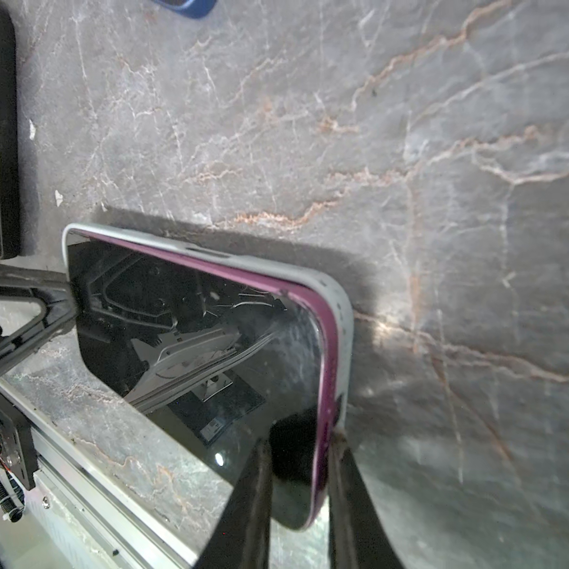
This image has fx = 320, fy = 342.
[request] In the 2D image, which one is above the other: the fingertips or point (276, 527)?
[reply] The fingertips.
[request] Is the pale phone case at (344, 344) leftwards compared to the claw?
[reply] no
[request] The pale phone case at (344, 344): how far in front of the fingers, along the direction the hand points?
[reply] Roughly 9 millimeters.
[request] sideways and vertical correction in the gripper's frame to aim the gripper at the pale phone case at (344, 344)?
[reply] Right: 14 millimeters, up: 31 millimeters.
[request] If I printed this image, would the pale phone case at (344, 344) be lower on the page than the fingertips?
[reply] No.
